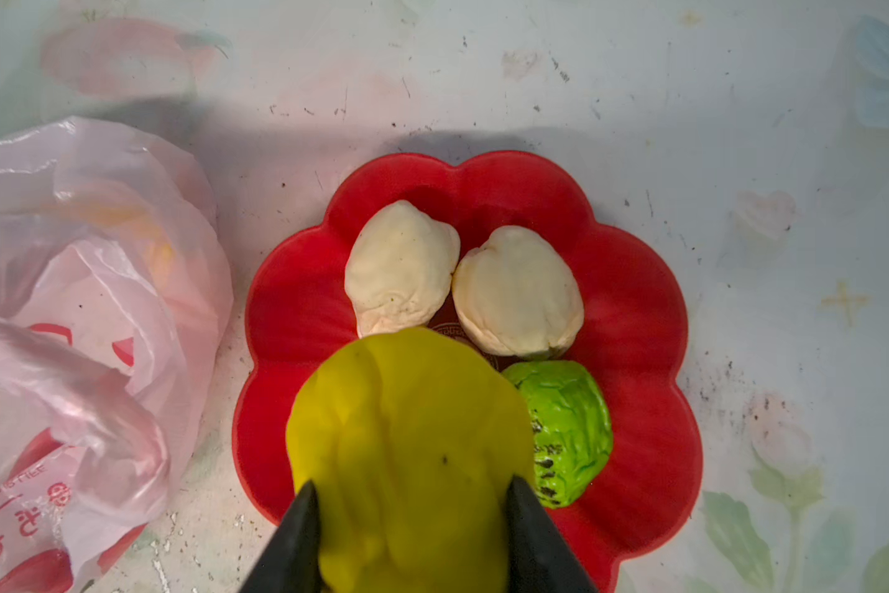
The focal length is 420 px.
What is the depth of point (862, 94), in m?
0.293
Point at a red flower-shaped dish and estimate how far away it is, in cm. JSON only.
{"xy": [642, 322], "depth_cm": 23.9}
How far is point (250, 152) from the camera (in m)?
0.333
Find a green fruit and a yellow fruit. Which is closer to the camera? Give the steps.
Green fruit: pixel (571, 424), depth ≈ 20.2 cm
Yellow fruit: pixel (403, 418), depth ≈ 8.6 cm
Comparison: 8.6 < 20.2
Closer to the camera: yellow fruit
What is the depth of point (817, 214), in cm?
27.9
